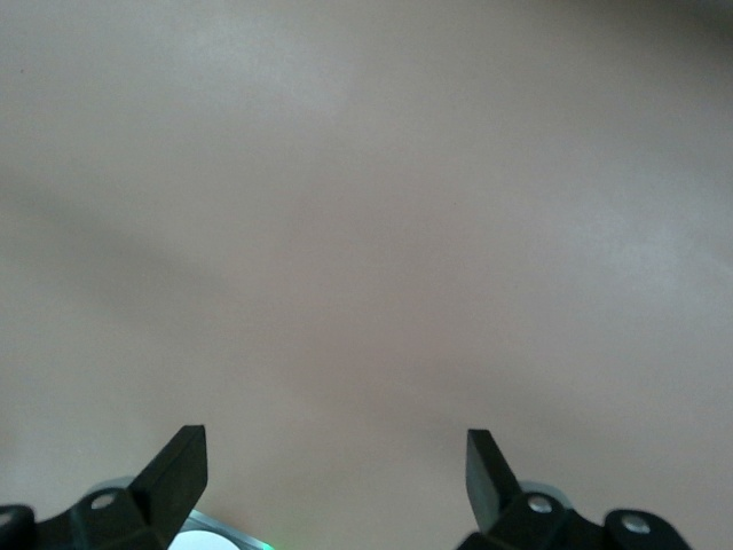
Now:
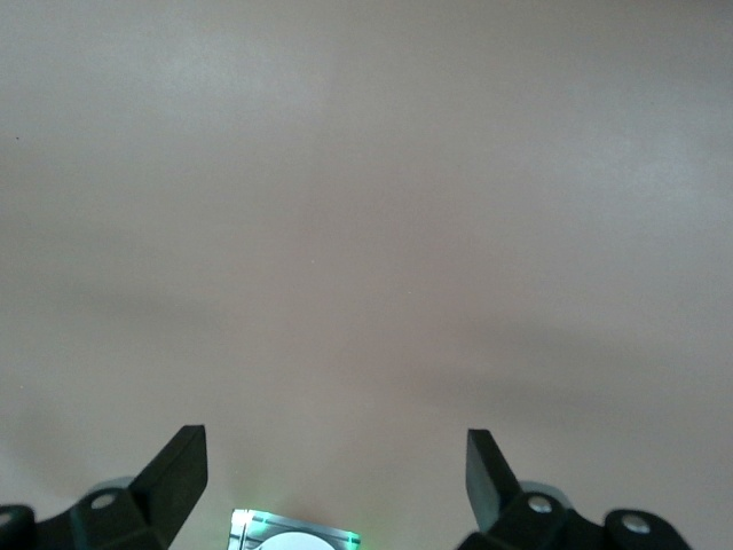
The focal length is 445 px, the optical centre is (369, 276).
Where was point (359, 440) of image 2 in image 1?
[295, 451]
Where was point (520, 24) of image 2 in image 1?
[543, 81]
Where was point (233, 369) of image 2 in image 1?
[185, 352]
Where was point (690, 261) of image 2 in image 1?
[657, 347]
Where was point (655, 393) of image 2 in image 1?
[597, 469]
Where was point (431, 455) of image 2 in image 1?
[364, 482]
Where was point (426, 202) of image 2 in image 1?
[415, 230]
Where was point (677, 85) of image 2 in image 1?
[679, 175]
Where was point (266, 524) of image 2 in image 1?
hidden
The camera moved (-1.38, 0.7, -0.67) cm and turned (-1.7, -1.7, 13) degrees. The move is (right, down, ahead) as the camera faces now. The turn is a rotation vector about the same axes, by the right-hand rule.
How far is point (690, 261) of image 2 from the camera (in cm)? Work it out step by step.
In image 1: (657, 347)
Lens distortion: small
Corrected for the turn = (657, 347) rotated by (1.7, 1.7, -13) degrees = (683, 266)
Parallax in x = 683 - 690 = -7 px, too small to triangulate
Depth by eye: about 55.4 cm
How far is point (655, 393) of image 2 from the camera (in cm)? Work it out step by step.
In image 1: (597, 469)
Lens distortion: small
Corrected for the turn = (597, 469) rotated by (1.7, 1.7, -13) degrees = (648, 399)
Parallax in x = 648 - 655 = -7 px, too small to triangulate
Depth by eye: about 59.2 cm
